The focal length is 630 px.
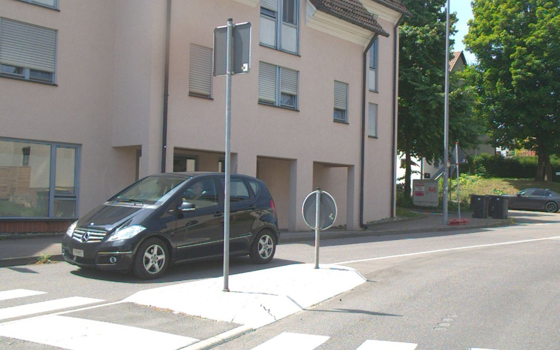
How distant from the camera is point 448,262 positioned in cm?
1217

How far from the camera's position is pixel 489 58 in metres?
46.8

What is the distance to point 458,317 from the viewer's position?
23.3 ft

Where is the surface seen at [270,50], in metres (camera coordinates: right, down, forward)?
(-0.28, -3.64, 19.43)

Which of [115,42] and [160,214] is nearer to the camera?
[160,214]

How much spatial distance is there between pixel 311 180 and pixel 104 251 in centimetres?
1220

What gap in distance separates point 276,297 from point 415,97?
22857mm

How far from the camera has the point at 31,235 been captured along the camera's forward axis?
15621 mm

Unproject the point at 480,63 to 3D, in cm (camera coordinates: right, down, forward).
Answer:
(1507, -802, 4720)

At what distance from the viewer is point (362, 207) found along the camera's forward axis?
22.6 meters

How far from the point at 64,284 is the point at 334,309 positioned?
3.89 m

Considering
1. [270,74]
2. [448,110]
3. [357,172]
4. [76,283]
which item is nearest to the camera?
[76,283]

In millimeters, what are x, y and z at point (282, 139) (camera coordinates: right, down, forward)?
(90, -1065, 19787)

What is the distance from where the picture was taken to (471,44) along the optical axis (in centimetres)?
4678

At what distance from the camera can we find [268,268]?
10832 millimetres

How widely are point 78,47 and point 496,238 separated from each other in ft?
41.2

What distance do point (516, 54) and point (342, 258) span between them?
3648 cm

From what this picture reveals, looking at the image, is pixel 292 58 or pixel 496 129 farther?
pixel 496 129

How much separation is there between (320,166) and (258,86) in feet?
18.7

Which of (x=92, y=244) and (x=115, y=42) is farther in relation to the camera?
(x=115, y=42)

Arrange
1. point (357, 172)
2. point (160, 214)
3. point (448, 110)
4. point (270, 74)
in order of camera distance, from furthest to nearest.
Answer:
point (448, 110) > point (357, 172) > point (270, 74) > point (160, 214)

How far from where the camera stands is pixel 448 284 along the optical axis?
950 centimetres

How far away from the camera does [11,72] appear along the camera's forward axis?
1588 cm
